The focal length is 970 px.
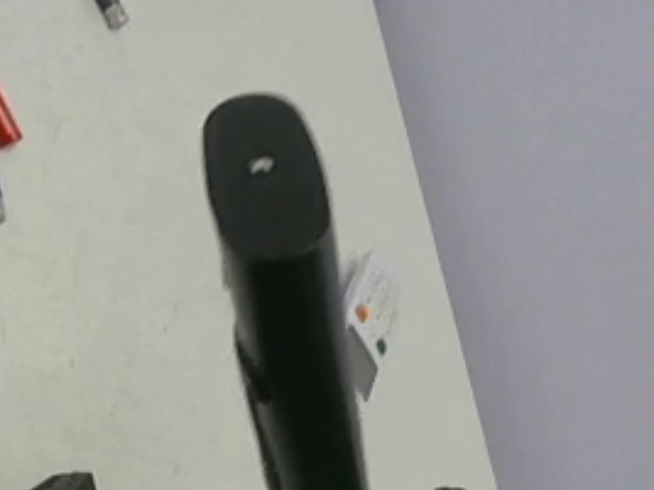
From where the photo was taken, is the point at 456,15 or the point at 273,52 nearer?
the point at 273,52

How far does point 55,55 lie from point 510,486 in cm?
51.4

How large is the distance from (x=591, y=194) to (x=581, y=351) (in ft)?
0.417

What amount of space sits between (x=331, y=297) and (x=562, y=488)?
2.304ft

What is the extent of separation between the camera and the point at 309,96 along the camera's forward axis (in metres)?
0.701

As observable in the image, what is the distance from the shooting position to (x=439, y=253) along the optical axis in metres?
0.855

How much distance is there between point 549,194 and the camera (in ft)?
2.683

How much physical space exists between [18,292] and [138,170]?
0.121m

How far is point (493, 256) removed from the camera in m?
0.831

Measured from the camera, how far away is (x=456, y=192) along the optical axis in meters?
0.858

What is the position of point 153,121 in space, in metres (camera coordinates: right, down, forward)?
(-0.090, -0.063, 0.512)

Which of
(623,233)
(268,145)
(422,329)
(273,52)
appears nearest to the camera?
(268,145)

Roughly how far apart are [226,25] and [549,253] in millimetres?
337

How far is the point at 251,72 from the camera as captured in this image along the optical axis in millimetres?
631

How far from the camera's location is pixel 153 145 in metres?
0.504

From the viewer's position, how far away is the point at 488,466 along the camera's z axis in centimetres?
76.1

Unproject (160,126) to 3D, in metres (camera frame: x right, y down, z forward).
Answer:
(-0.088, -0.061, 0.517)

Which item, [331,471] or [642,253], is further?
[642,253]

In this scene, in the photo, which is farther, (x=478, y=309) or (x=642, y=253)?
(x=478, y=309)

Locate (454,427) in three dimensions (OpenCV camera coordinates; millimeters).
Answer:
(97, 139, 727)

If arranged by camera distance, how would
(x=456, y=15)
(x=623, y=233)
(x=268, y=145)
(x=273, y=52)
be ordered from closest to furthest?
(x=268, y=145) → (x=273, y=52) → (x=623, y=233) → (x=456, y=15)

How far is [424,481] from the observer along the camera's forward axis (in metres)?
0.645

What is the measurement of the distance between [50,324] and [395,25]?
0.606 metres
